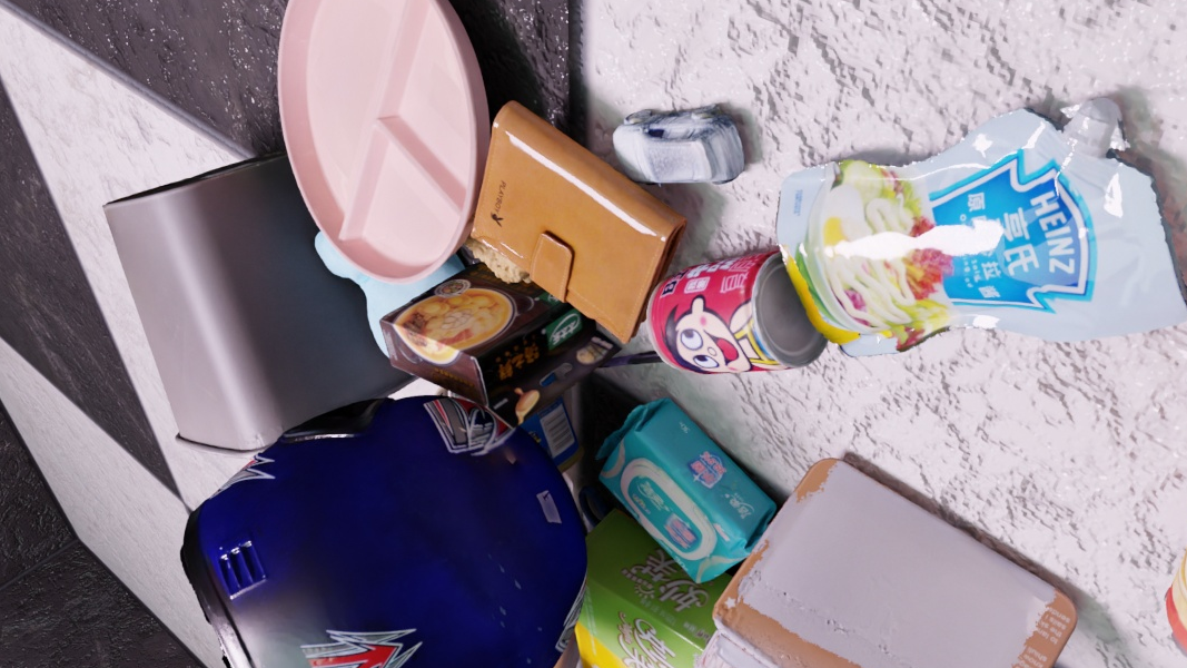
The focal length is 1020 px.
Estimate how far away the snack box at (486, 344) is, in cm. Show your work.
Edge pixels: (381, 320), (619, 350)
Real span ≈ 16.9 cm
Apparent span = √((619 − 381)² + (350 − 320)²) = 240 px
Distance from the camera = focal length × real span ÷ apparent span = 1020 × 16.9 ÷ 240 = 71.8 cm
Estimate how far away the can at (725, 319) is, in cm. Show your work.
Edge pixels: (649, 338), (826, 338)
Real span ≈ 10.2 cm
Apparent span = 826 − 649 = 177 px
Distance from the camera = focal length × real span ÷ apparent span = 1020 × 10.2 ÷ 177 = 58.8 cm
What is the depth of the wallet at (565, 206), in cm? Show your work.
Edge pixels: (485, 162), (659, 283)
Real span ≈ 13.1 cm
Apparent span = √((659 − 485)² + (283 − 162)²) = 212 px
Distance from the camera = focal length × real span ÷ apparent span = 1020 × 13.1 ÷ 212 = 63.0 cm
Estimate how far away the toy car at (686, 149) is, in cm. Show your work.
Edge pixels: (612, 144), (743, 144)
Real span ≈ 7.4 cm
Apparent span = 743 − 612 = 131 px
Distance from the camera = focal length × real span ÷ apparent span = 1020 × 7.4 ÷ 131 = 57.6 cm
